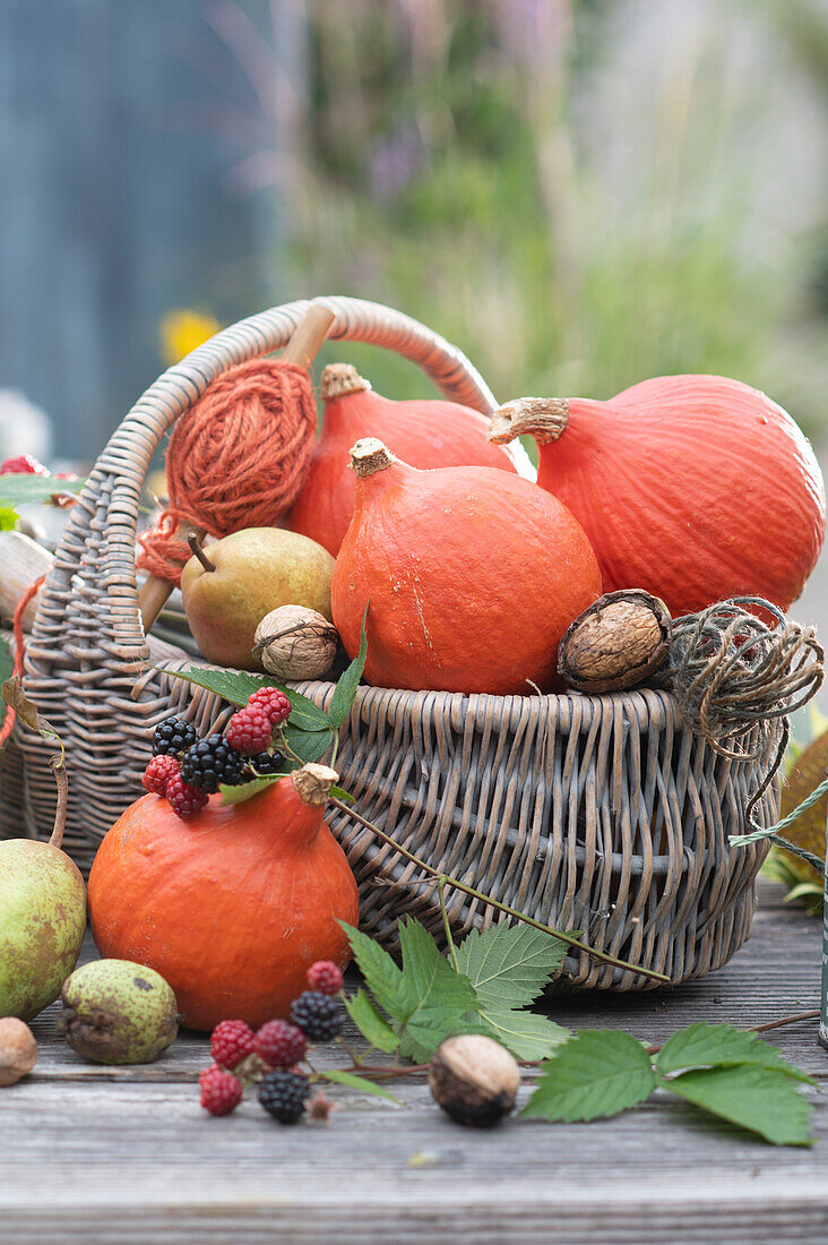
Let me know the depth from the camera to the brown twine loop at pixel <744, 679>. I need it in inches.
28.2 inches
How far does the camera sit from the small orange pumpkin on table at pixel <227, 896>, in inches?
28.1 inches
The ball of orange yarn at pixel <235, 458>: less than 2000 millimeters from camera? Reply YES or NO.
YES
